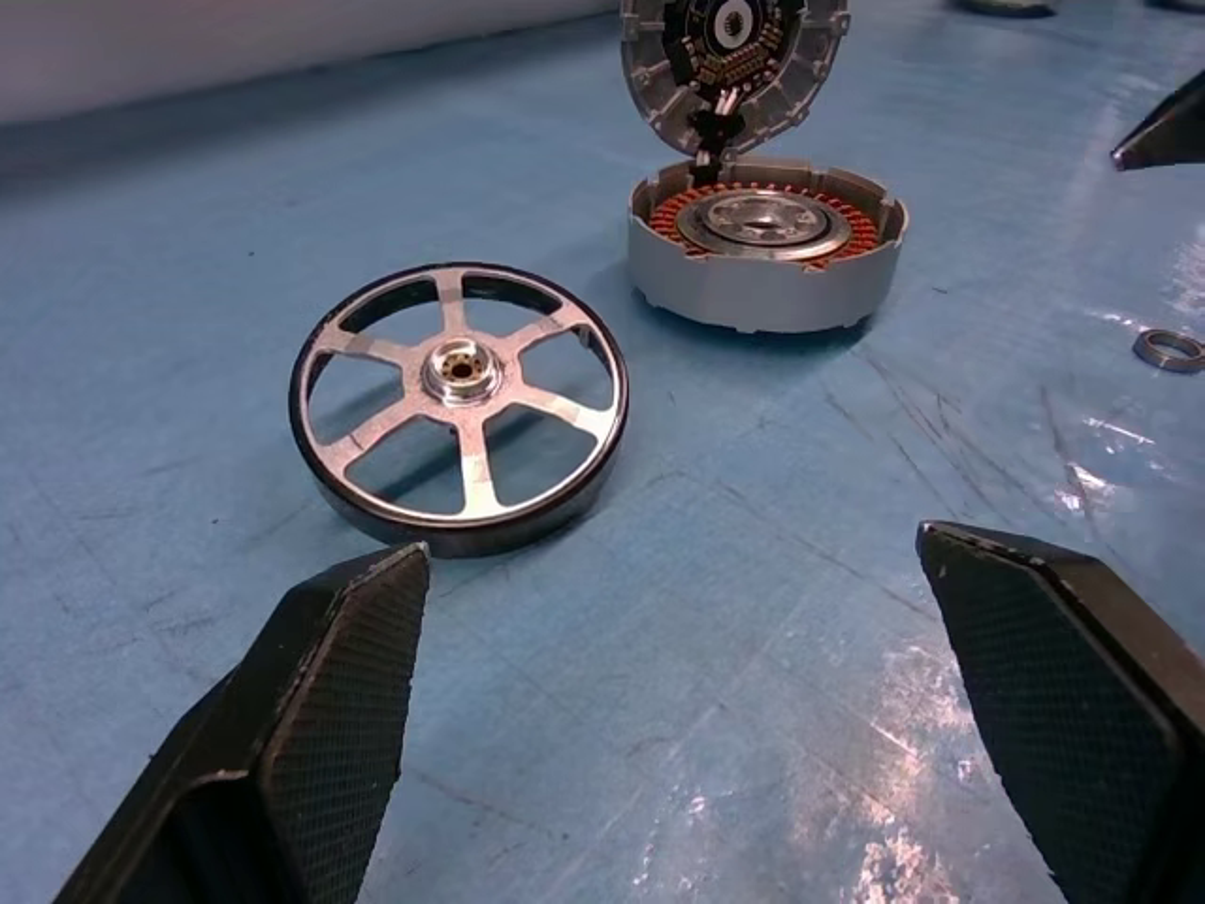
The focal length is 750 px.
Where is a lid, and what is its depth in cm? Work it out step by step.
Position in the image: (729, 70)
Edge pixels: (626, 78), (825, 78)
Apparent span = 825 - 626 = 199 px
Real span ≈ 7.0 cm
Depth = focal length * real span / apparent span = 750 * 7.0 / 199 = 26.4 cm
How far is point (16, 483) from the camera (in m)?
0.19
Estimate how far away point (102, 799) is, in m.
0.13
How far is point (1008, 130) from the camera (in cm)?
40.0
